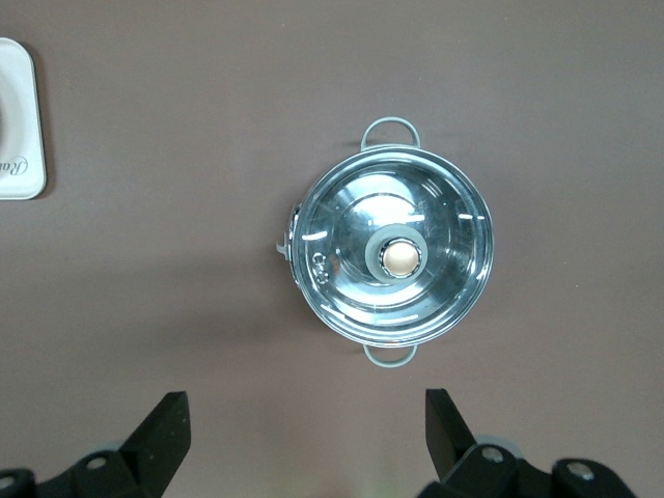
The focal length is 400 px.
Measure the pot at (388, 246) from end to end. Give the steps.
Actual size ≈ 25.4 cm
Endpoints: (322, 320), (462, 173)
Size in the image = sqrt((462 - 322)^2 + (320 - 173)^2) = 203 px
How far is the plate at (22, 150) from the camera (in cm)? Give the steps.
Actual size ≈ 20.9 cm
Endpoints: (22, 48), (22, 199)
Size in the image = 199 - 48 = 151 px
Distance = focal length * actual size / size in the image = 400 * 20.9 / 151 = 55.4 cm
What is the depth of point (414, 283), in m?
0.563
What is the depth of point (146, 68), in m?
0.564
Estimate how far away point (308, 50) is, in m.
0.564
